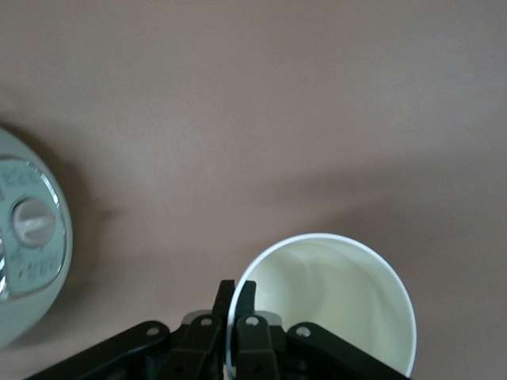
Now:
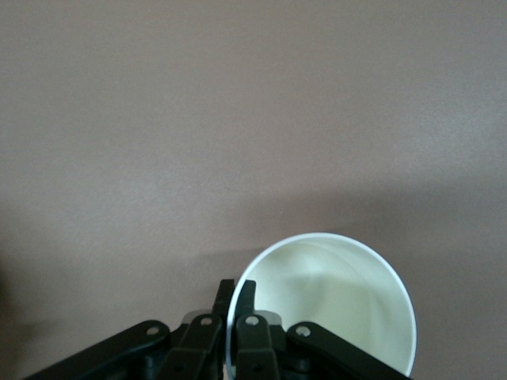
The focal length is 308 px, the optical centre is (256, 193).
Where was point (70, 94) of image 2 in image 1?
[124, 52]
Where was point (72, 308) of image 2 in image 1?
[133, 198]
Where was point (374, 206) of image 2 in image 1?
[328, 129]
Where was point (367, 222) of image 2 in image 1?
[324, 139]
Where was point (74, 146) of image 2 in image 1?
[129, 89]
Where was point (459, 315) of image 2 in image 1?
[378, 197]
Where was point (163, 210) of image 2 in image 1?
[192, 132]
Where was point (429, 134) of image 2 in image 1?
[365, 82]
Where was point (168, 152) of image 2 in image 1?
[194, 93]
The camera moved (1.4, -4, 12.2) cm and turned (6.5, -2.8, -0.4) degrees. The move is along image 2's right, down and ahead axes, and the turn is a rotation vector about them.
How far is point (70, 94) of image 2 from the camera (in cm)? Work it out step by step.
Match in image 1: (124, 52)
Lens distortion: small
Without the rotation = (124, 52) rotated by (-6.5, 2.8, 0.4) degrees = (147, 94)
Disparity in x = 147 - 70 = 77 px
Pixels from centre = 147 - 256 = -109 px
Depth = (focal length · move right - pixels from centre · move ahead) / disparity = (308 · 1.4 - (-109) · 12.2) / 77 = (431.2 - (-1329.8)) / 77 = 1761 / 77 = 22.9 cm
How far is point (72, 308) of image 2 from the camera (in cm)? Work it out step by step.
Match in image 1: (133, 198)
Lens distortion: small
Without the rotation = (133, 198) rotated by (-6.5, 2.8, 0.4) degrees = (149, 232)
Disparity in x = 149 - 72 = 77 px
Pixels from centre = 149 - 256 = -107 px
Depth = (focal length · move right - pixels from centre · move ahead) / disparity = (308 · 1.4 - (-107) · 12.2) / 77 = (431.2 - (-1305.4)) / 77 = 1736.6 / 77 = 22.6 cm
